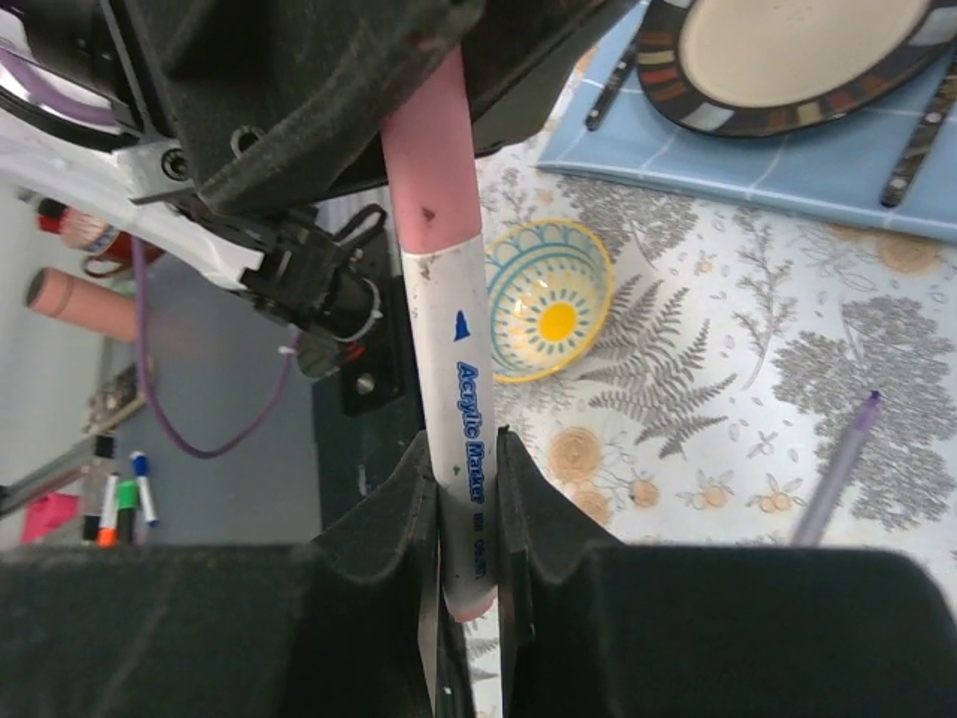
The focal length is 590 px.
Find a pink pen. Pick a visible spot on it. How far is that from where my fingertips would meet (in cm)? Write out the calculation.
Where the fingertips would meet: pixel (473, 441), depth: about 14.9 cm
Pink pen: pixel (426, 138), depth: about 8.3 cm
Forward = object depth - fingertip depth = 8.3 - 14.9 = -6.6 cm
Right of the fingertips: about -0.6 cm
Down from the fingertips: about -5.1 cm
Total distance = sqrt(forward^2 + right^2 + down^2) = sqrt((-6.6)^2 + (-0.6)^2 + (-5.1)^2) = 8.4 cm
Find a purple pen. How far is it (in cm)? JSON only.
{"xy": [815, 516], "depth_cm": 32.6}
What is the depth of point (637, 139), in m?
0.467
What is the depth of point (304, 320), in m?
0.484
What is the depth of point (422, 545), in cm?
7.9
